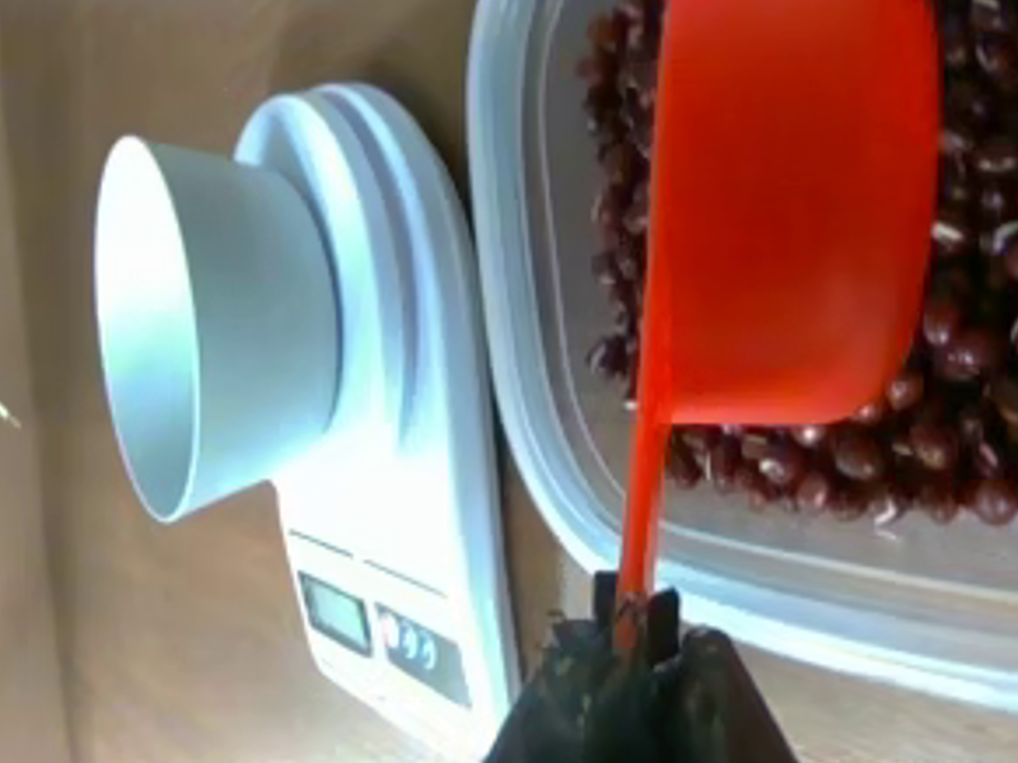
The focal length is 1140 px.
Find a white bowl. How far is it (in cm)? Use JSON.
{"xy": [218, 288], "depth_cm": 31.5}
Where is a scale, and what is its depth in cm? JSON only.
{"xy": [386, 498], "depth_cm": 36.2}
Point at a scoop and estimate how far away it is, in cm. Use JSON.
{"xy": [792, 180], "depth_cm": 10.5}
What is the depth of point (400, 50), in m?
0.391
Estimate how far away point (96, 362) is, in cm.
81.5
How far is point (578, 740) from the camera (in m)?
0.071
